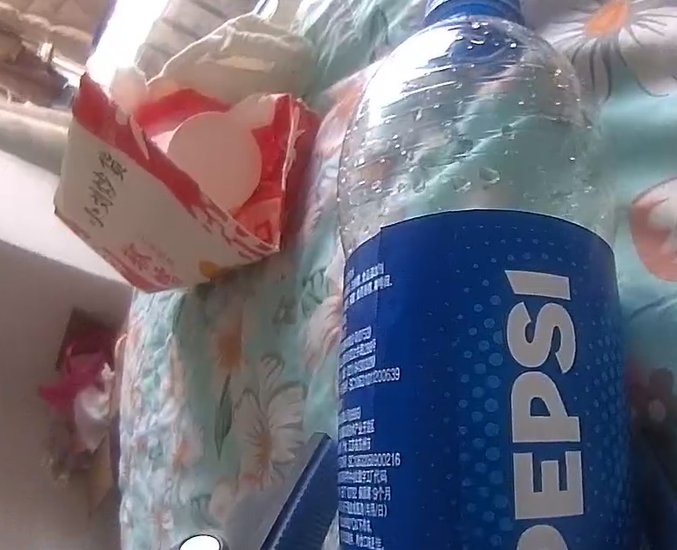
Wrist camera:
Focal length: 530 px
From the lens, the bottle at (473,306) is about 8.7 cm away.
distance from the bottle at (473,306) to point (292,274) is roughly 16.6 cm
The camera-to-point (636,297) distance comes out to 10.8 cm.
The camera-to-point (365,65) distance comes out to 27.2 cm.
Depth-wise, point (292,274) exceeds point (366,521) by 16.1 cm.
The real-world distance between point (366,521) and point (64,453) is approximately 164.1 cm.
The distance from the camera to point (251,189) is 26.3 cm.
